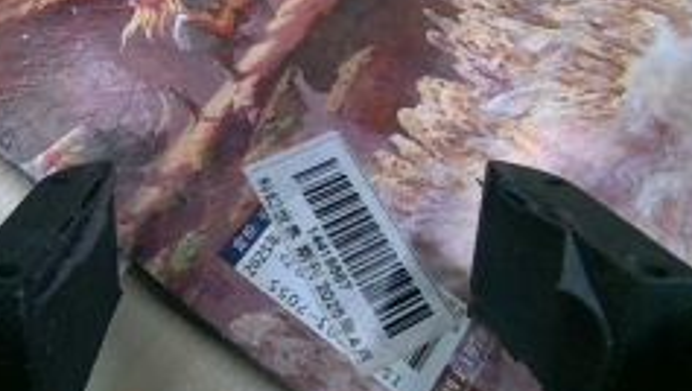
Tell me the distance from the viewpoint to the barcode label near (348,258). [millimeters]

Estimated at 113 mm.

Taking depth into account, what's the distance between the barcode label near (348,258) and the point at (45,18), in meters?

It's about 0.08 m.

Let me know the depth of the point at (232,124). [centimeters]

Roughly 12 cm from the viewpoint.

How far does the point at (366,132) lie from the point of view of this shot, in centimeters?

It's roughly 12 cm from the lens.

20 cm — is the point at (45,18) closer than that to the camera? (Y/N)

Y

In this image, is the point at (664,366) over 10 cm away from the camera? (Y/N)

N

